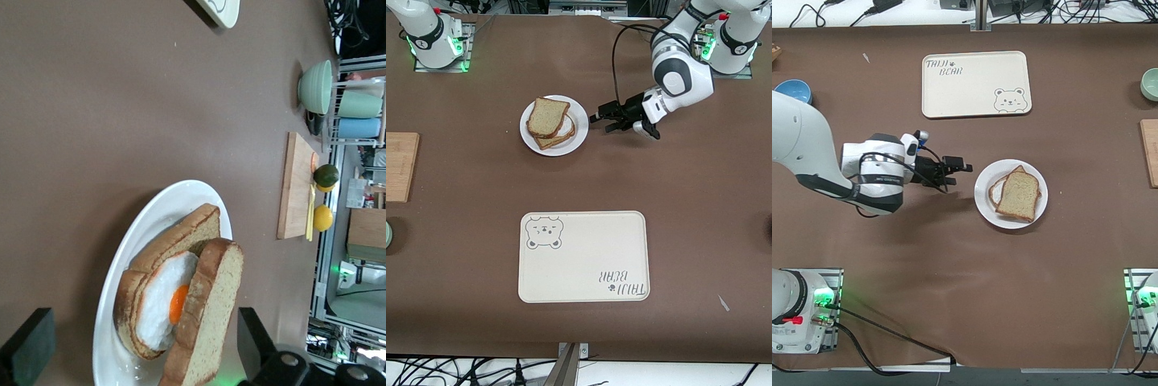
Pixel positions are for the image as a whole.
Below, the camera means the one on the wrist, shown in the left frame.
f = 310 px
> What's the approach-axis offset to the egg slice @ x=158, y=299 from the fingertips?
9.5 centimetres.
